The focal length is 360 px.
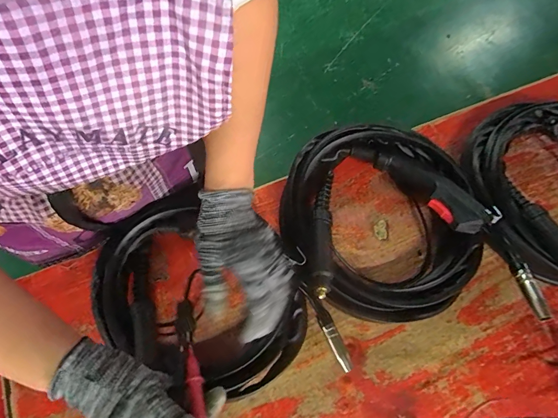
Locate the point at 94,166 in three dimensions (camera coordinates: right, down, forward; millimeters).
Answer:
(-157, -36, 291)

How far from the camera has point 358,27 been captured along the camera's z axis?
5.406 feet

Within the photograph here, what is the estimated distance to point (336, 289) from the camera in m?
0.46

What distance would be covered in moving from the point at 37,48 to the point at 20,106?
46 mm

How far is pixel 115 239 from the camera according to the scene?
0.48 meters

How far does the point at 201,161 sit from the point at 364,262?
268 millimetres

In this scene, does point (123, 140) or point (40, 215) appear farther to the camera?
point (40, 215)

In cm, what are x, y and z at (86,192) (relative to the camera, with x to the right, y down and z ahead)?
(-20.8, -1.8, 36.7)

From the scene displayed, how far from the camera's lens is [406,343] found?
0.49 meters

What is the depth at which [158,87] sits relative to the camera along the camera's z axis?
240mm

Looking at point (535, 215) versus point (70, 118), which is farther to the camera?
point (535, 215)

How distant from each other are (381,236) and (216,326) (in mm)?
265

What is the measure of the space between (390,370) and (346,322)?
80 millimetres

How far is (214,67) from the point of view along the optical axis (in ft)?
0.73

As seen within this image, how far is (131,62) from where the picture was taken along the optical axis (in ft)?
0.71

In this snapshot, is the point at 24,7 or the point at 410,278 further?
the point at 410,278

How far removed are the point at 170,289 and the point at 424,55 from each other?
164.1cm

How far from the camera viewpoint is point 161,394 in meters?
0.26

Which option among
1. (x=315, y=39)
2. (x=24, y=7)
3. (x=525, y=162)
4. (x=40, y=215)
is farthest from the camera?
(x=315, y=39)

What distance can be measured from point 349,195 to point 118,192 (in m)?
0.33

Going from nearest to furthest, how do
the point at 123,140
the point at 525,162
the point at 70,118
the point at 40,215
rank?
the point at 70,118
the point at 123,140
the point at 40,215
the point at 525,162

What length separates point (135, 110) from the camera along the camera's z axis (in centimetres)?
24.4

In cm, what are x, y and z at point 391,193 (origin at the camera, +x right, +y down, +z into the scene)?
(16.8, -2.4, 54.8)
